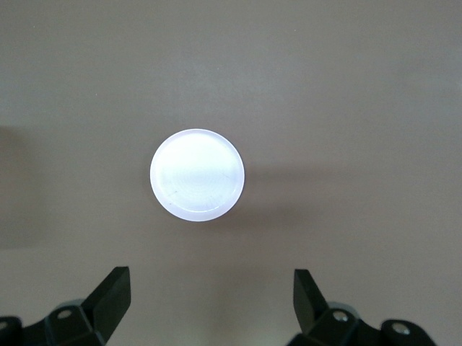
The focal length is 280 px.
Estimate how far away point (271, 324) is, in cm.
62.1
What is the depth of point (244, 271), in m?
0.602
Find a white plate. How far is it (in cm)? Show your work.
Position in the image: (198, 176)
Endpoints: (149, 175), (244, 175)
Span in pixels = 244 - 149 = 95 px
Actual span ~ 18.7 cm
Depth = focal length * actual span / span in pixels = 280 * 18.7 / 95 = 55.1 cm
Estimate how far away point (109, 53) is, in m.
0.527
